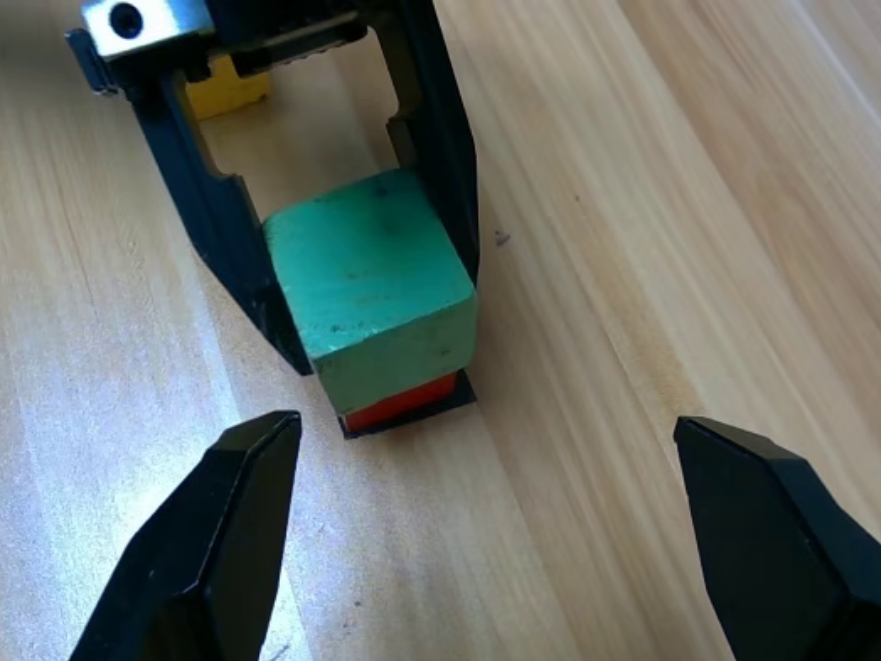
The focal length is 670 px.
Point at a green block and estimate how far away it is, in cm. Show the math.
Pixel: (371, 277)
Opposite edges: (338, 190), (415, 384)
Size in the image = sqrt((415 - 338)^2 + (384 - 190)^2) = 209 px
True size ≈ 5.3 cm
Distance from the camera = focal length * true size / size in the image = 670 * 5.3 / 209 = 17.0 cm
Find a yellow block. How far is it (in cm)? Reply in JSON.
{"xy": [223, 93], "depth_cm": 26.6}
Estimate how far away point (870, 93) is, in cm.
30.6
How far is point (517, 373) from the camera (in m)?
0.243
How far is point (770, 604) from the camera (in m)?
0.095
